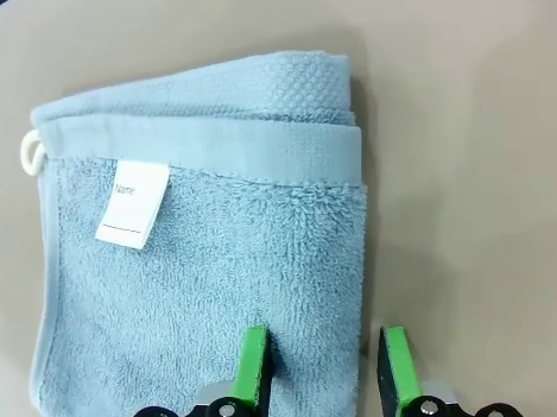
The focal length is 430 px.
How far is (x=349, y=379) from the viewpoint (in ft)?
0.450

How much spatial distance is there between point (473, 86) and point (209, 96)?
0.285 feet

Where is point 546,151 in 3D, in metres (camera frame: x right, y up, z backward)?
(0.084, 0.019, -0.116)

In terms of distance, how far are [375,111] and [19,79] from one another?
0.214 metres

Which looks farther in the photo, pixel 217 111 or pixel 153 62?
pixel 153 62

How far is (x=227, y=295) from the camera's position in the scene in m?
0.151

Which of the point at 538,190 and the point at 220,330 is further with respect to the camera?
the point at 220,330

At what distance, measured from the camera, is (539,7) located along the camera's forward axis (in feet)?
0.359

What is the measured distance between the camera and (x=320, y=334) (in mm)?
135

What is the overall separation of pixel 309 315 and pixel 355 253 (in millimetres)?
25

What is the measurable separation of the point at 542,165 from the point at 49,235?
0.208 meters

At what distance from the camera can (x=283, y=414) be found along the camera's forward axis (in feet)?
0.478

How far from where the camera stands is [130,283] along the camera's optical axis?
0.172m

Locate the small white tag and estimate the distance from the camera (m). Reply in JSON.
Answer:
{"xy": [133, 202], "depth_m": 0.160}

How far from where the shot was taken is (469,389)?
0.138m

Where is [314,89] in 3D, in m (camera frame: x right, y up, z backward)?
(0.010, 0.036, -0.127)

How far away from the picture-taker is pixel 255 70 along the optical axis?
13.2 cm

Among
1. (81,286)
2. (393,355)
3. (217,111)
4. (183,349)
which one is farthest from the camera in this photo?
(81,286)

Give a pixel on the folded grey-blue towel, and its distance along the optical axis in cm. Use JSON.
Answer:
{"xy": [197, 265], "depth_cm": 15.5}
